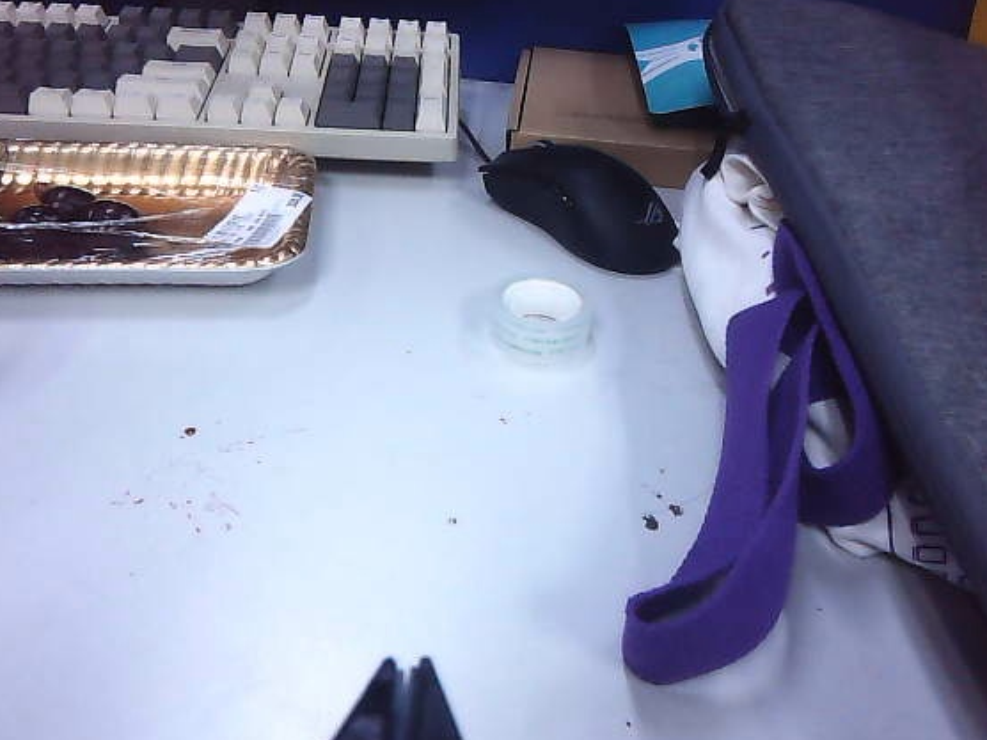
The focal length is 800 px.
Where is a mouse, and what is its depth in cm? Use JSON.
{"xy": [567, 188], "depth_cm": 43.4}
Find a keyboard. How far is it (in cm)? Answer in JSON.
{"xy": [27, 70], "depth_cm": 49.2}
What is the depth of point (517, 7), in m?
0.619
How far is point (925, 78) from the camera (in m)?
0.380
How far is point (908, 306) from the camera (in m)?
0.266
